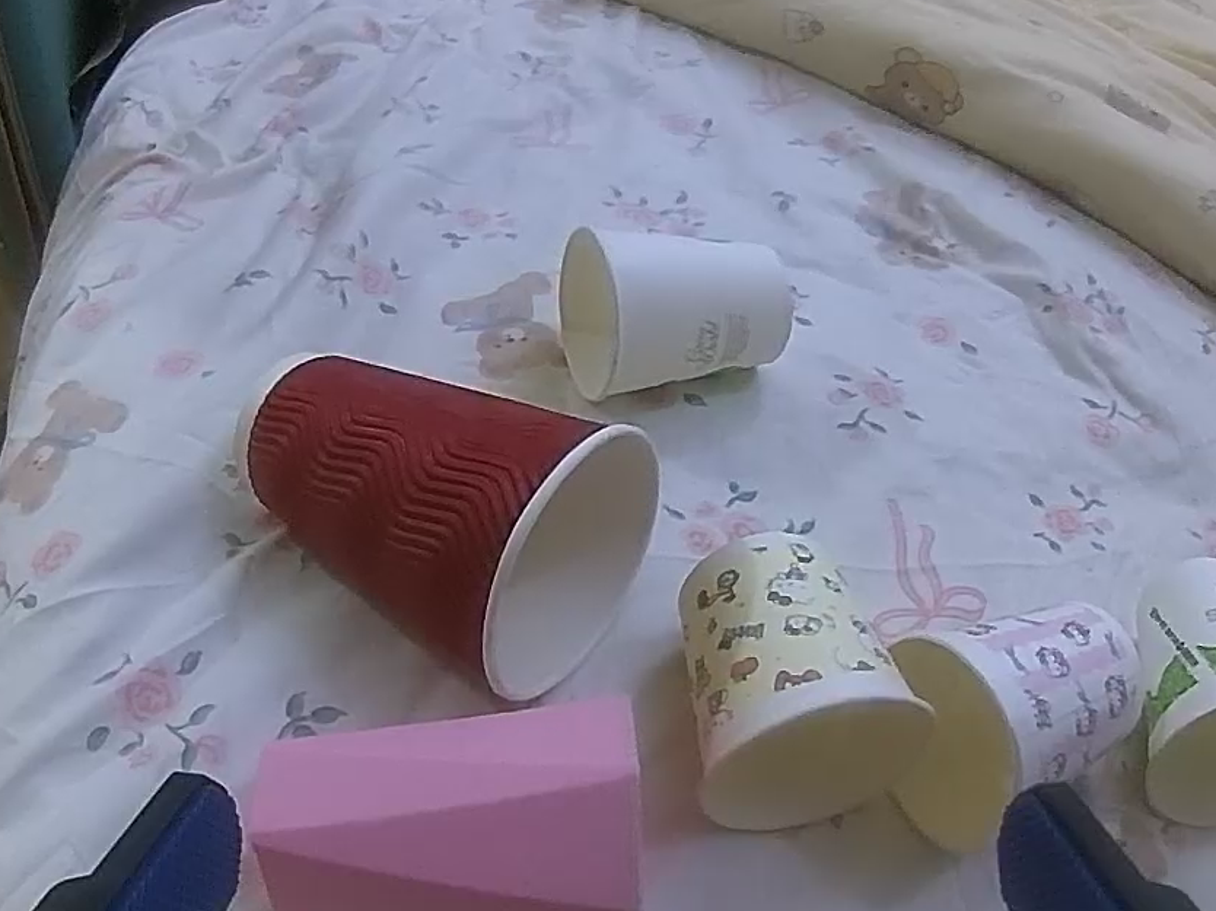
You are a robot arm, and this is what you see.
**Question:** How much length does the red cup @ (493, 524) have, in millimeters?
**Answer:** 131 mm.

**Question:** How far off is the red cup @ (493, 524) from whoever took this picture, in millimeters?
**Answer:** 228 mm.

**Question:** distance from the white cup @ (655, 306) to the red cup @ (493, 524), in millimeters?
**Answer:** 134 mm.

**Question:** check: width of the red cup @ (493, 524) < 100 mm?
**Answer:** Yes.

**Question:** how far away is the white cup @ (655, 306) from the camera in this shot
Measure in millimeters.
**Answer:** 325 mm.

